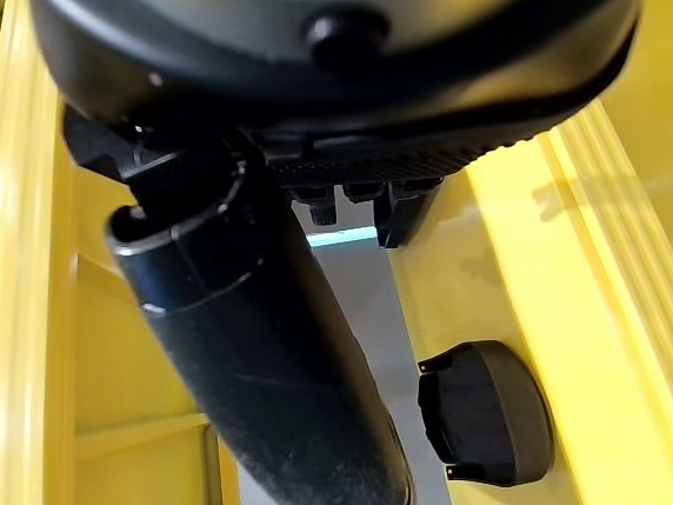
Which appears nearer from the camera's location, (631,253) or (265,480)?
(265,480)

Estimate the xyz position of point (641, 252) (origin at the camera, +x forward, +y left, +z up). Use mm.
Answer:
(245, -202, -1)

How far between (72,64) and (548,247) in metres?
0.308

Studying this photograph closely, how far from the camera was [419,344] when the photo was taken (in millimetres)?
606

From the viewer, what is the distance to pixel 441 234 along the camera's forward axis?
0.466 metres

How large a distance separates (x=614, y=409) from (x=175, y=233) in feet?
0.991

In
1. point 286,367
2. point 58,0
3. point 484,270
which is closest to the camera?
point 58,0

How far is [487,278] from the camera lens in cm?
37.2

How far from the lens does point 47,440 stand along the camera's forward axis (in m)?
0.192

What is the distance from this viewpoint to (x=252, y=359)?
64mm

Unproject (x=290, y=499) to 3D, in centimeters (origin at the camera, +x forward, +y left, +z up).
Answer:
(7.7, 1.0, -5.6)

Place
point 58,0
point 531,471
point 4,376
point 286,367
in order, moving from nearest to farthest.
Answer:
point 58,0 < point 286,367 < point 4,376 < point 531,471

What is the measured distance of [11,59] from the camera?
27.4 cm

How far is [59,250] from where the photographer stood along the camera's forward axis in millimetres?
235

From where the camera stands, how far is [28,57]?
0.276 meters

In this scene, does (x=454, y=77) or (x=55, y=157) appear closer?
(x=454, y=77)

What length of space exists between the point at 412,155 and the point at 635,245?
25.6 cm

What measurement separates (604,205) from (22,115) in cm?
41.8

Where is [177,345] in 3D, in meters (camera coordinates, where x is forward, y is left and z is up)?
(0.063, 0.029, -0.017)

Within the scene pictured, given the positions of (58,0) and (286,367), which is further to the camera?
(286,367)

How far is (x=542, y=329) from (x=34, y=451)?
36.3 centimetres

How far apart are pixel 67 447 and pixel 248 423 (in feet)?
0.687

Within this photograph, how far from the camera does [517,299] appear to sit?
1.084 ft
